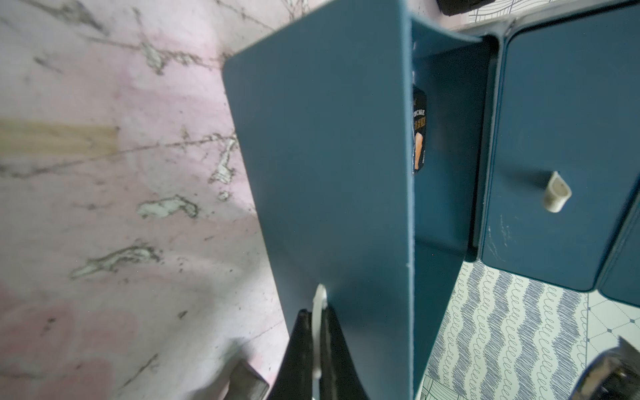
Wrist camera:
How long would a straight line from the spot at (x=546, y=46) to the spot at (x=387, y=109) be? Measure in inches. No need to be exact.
6 inches
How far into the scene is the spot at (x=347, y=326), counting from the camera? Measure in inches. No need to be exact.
3 inches
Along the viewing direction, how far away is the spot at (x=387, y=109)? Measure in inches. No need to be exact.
2 inches
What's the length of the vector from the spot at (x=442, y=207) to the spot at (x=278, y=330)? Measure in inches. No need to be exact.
7 inches
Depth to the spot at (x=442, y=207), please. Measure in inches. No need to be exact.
9 inches
